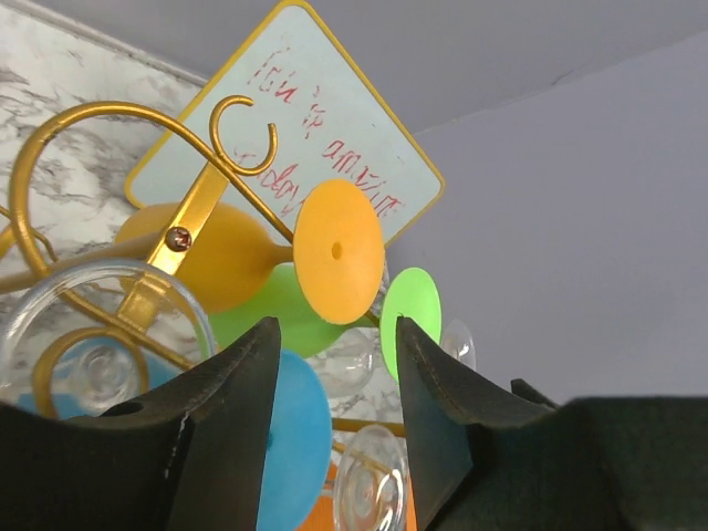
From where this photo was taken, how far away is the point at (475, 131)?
0.886 m
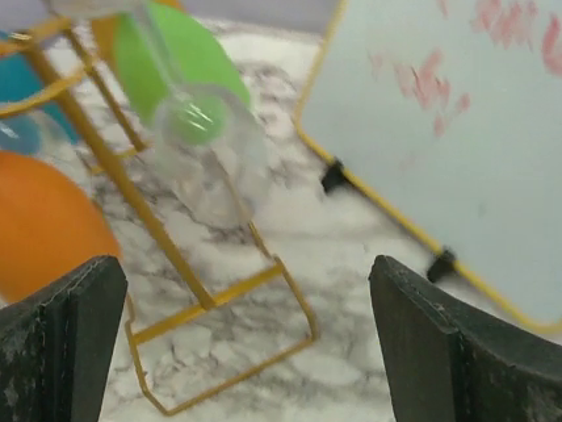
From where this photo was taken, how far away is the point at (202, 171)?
0.314 m
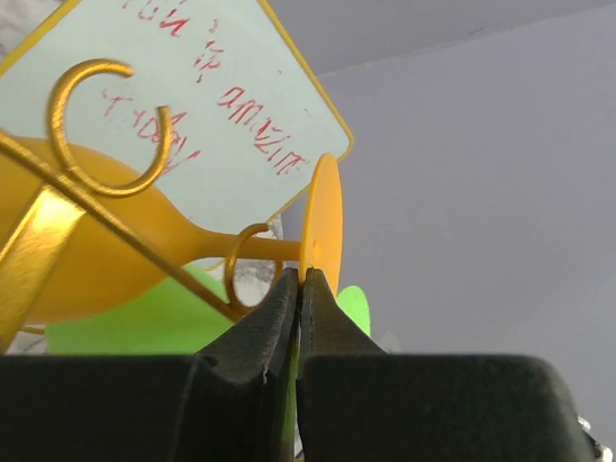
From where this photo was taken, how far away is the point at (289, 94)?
0.485 m
